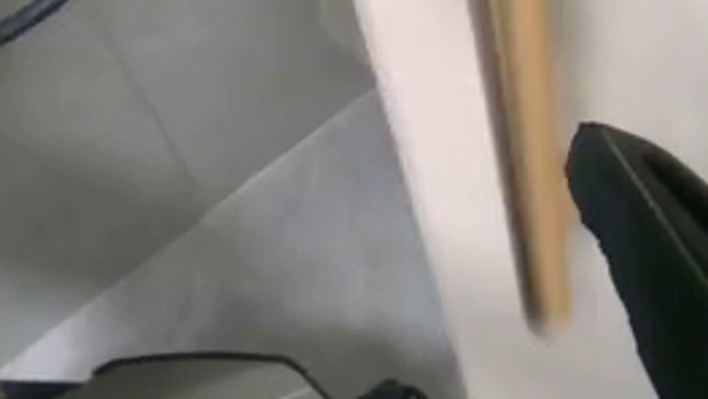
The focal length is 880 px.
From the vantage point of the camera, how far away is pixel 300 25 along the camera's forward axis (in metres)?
0.934

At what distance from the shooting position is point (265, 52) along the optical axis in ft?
3.036

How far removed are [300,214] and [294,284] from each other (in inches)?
3.11

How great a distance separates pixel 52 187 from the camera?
85.4 cm

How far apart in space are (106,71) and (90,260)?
0.239m

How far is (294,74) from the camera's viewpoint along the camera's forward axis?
97.0 centimetres

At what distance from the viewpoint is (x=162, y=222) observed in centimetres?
97.7

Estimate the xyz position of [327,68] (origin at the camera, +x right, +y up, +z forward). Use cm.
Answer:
(-3.3, 14.7, 99.7)

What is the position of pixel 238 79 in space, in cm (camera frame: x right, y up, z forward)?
(-12.4, 12.7, 92.4)

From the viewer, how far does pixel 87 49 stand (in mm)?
785

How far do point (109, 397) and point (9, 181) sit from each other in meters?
0.237

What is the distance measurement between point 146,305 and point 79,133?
0.796ft

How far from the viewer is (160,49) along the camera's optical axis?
0.836m

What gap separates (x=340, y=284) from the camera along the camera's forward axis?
0.936 meters

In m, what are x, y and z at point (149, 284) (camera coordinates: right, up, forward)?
(-0.235, -0.098, 0.991)

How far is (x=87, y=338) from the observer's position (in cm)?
97.3
